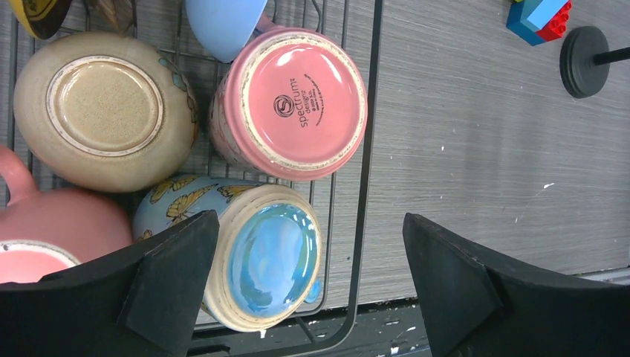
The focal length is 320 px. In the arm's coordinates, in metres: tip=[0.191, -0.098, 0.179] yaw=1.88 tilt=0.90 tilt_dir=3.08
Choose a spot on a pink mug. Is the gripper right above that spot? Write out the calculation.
Pink mug: pixel (290, 107)
Going straight down, the gripper lands at: (285, 209)
Error right in the image ≈ 0.002 m
Error up in the image ≈ 0.057 m
Image right, in the arm's axes = (cos(yaw), sin(yaw)) = (cos(1.88), sin(1.88)) = (-0.304, 0.953)
Image up, in the arm's axes = (-sin(yaw), cos(yaw)) = (-0.953, -0.304)
Move = error right · image right + error up · image up = 0.002 · (-0.304, 0.953) + 0.057 · (-0.953, -0.304) = (-0.055, -0.015) m
New position = tip + move = (0.191, -0.098) + (-0.055, -0.015) = (0.136, -0.113) m
Length of the move = √((-0.055)² + (-0.015)²) = 0.057 m
Lined up (within 0.02 m)? 0.057 ≥ 0.02, so no
